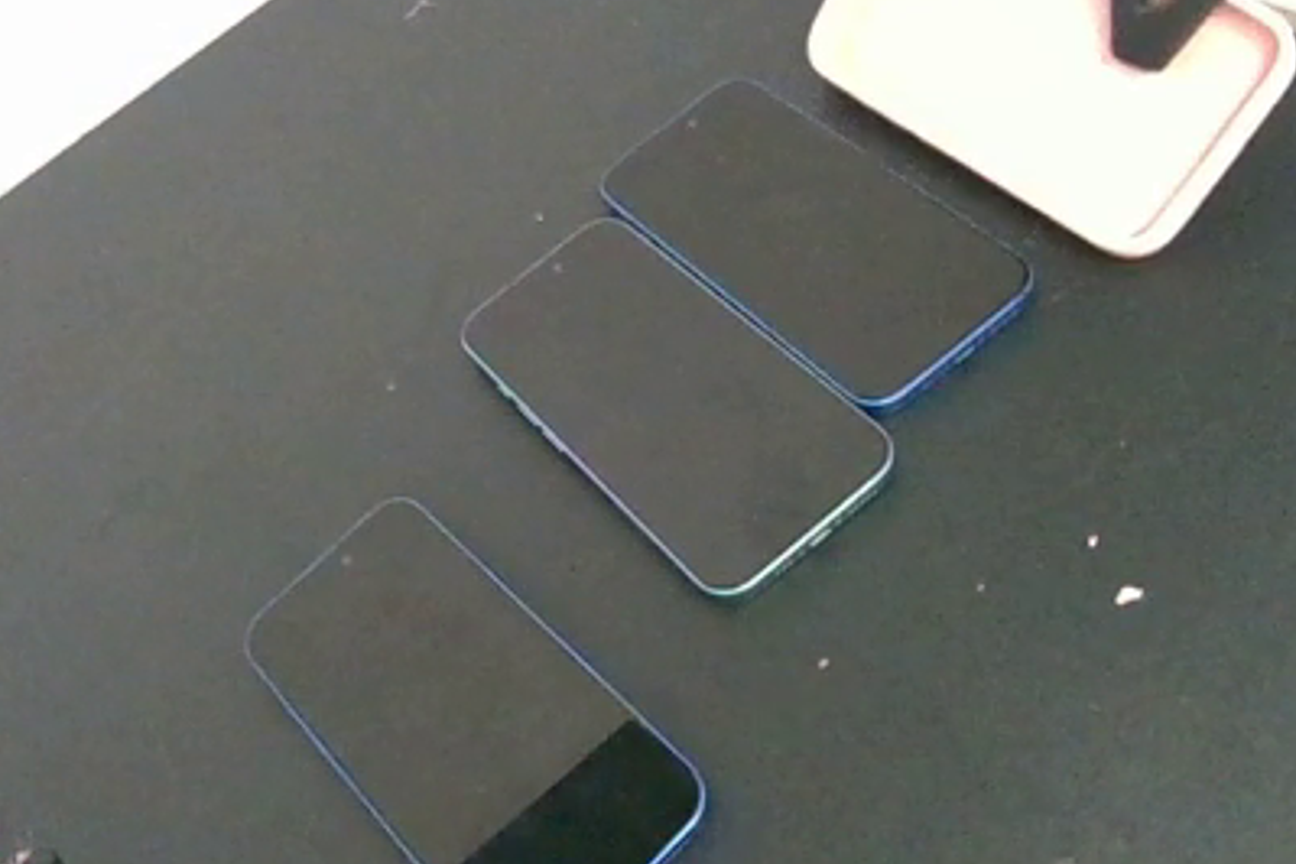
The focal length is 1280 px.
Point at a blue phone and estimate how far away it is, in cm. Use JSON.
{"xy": [495, 755], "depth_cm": 35.7}
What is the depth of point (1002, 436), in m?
0.364
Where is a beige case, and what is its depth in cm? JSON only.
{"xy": [985, 56], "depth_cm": 41.4}
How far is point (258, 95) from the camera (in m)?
0.562
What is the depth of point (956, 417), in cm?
37.2
